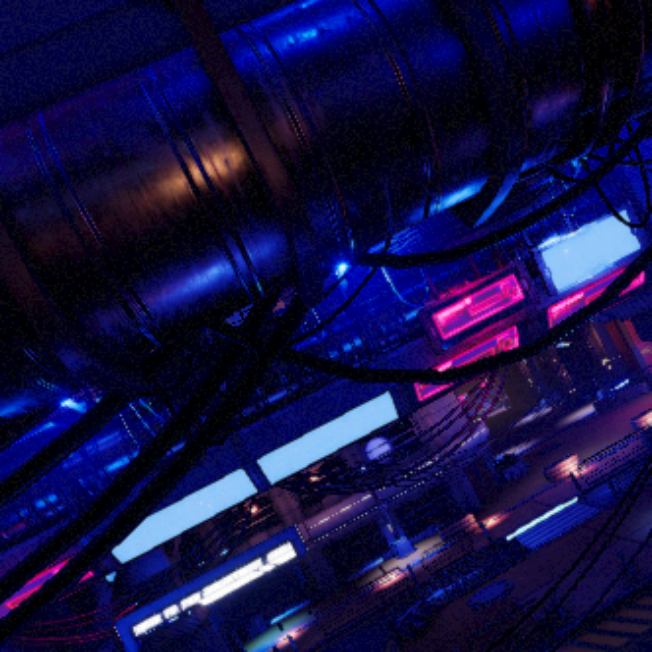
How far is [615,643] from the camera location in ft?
55.1

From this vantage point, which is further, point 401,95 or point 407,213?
point 407,213

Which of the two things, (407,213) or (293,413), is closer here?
(407,213)

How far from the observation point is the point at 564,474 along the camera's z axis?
35498 millimetres

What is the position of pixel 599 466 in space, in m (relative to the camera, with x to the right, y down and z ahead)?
(15.59, 8.02, 33.91)

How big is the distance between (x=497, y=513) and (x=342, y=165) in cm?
3500

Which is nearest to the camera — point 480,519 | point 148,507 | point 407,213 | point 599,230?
point 407,213

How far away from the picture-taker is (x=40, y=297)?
362 centimetres

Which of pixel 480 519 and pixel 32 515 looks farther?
pixel 480 519

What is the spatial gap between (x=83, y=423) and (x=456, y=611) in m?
23.5

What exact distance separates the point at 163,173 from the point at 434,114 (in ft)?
5.65

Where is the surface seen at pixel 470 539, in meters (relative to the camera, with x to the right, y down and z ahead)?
(7.48, 11.03, 30.98)

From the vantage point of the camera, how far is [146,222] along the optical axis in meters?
3.88

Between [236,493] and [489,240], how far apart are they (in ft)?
50.8

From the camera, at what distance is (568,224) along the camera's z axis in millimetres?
20157

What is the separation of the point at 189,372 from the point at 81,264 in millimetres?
5972

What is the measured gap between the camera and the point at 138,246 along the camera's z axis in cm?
389

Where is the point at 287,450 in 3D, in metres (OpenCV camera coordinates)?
(-1.11, 3.87, 19.06)

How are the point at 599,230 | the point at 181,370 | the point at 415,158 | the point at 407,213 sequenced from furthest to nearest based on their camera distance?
the point at 599,230, the point at 181,370, the point at 407,213, the point at 415,158

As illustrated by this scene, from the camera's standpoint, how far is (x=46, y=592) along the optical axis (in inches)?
201

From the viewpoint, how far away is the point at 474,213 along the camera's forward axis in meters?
5.01

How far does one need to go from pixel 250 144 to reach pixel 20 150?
1.35 metres

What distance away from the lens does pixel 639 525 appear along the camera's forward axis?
23366mm
